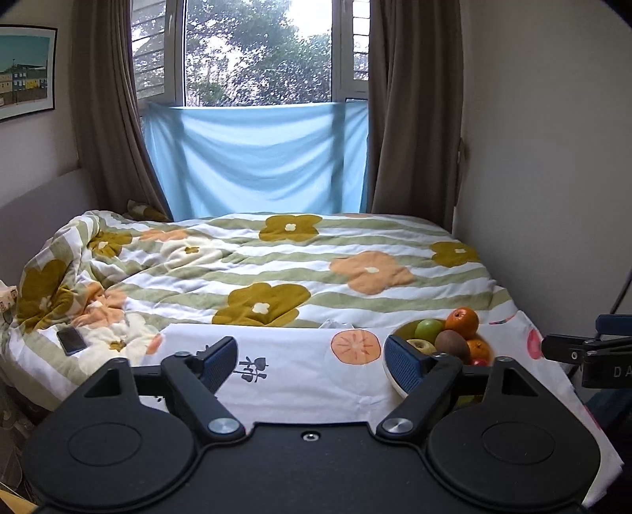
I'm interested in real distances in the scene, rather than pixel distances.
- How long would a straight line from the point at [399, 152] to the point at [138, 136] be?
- 57.2 inches
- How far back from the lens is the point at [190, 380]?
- 3.3 inches
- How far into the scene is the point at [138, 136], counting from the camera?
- 52.5 inches
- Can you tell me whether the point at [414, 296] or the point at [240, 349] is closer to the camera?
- the point at [240, 349]
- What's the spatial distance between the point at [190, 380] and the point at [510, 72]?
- 56.3 inches
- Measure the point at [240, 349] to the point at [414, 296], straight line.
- 24.6 inches
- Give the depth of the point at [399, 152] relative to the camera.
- 55.1 inches
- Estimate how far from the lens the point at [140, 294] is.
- 36.0 inches
